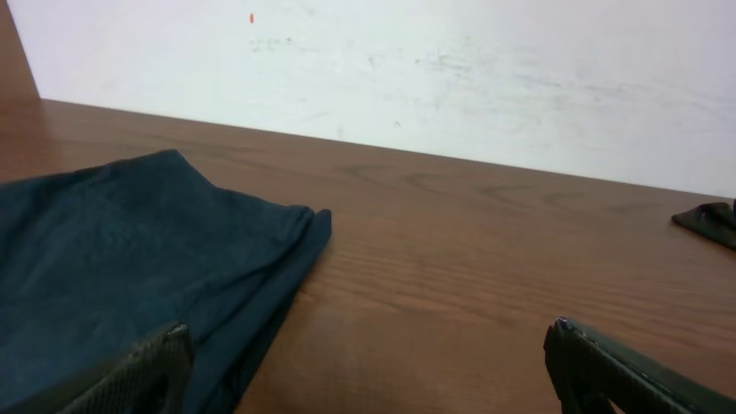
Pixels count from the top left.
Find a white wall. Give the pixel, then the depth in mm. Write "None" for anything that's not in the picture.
[461, 69], 536 millimetres

